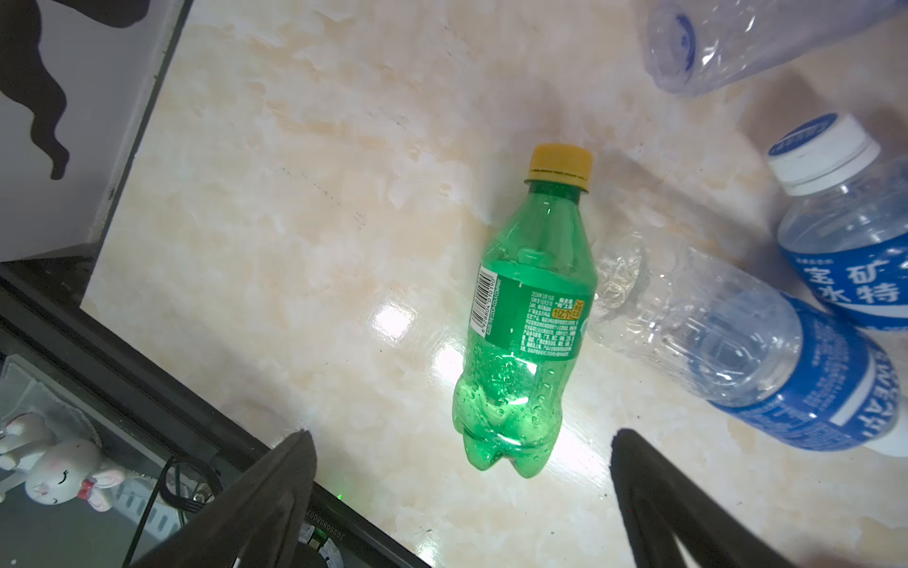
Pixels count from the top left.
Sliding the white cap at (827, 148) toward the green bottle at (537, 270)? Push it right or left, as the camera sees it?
Left
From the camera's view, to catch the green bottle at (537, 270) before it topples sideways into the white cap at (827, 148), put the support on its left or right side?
Right
